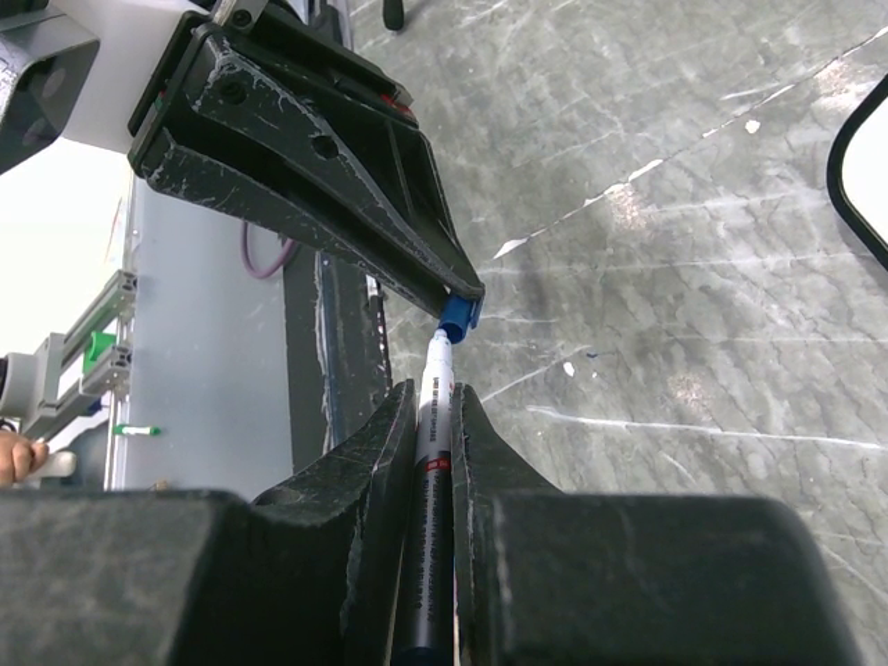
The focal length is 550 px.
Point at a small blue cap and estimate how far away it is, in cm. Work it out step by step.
Pixel: (461, 315)
Endpoints: (454, 344), (464, 299)
Size in the image = √((464 − 454)² + (344 − 299)²) = 46 px
Actual size ≈ 1.8 cm
Distance from the camera = focal length × actual size ÷ size in the image = 550 × 1.8 ÷ 46 = 21.5 cm
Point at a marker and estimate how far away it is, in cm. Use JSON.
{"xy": [433, 519], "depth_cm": 4.2}
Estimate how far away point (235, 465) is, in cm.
49.5
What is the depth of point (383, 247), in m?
0.215
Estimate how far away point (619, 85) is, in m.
0.300
